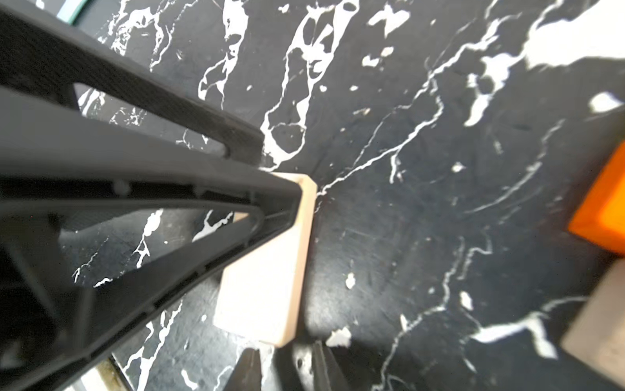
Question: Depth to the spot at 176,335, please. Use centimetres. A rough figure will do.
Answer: 11 cm.

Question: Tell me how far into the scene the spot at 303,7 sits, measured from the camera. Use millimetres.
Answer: 136 mm.

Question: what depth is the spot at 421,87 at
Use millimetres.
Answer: 111 mm.

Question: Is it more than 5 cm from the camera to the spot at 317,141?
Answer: Yes.

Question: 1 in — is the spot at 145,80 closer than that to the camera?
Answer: No.

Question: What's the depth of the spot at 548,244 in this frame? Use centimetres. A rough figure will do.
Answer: 9 cm.

